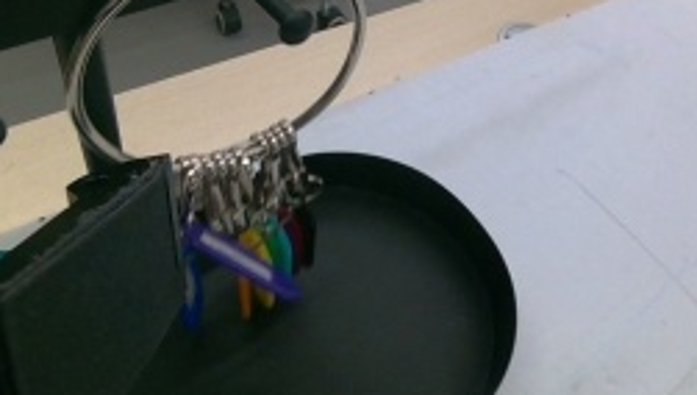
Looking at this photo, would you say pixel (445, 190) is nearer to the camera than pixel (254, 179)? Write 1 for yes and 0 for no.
0
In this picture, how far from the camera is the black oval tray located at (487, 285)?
308 mm
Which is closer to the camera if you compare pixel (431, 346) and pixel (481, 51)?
Pixel (431, 346)
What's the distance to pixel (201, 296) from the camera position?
287 mm
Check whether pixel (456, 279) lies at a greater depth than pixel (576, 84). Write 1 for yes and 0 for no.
0
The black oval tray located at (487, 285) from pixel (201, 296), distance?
140 mm
